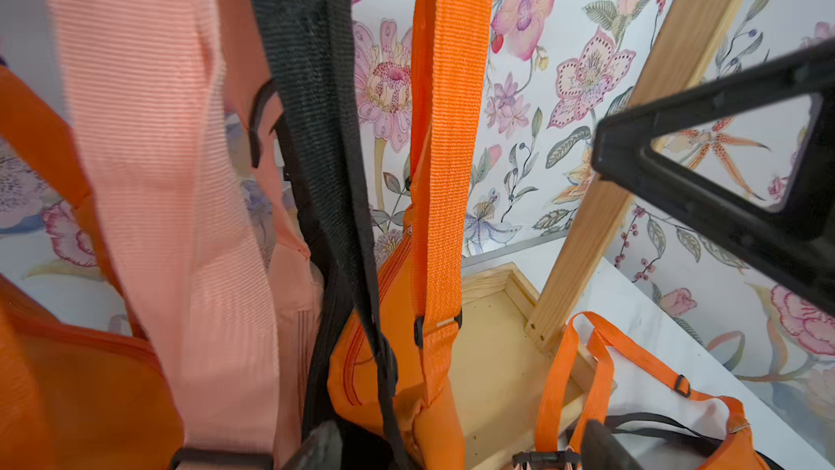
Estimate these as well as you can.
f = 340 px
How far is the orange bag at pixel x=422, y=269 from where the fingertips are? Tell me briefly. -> approx 8.6 cm
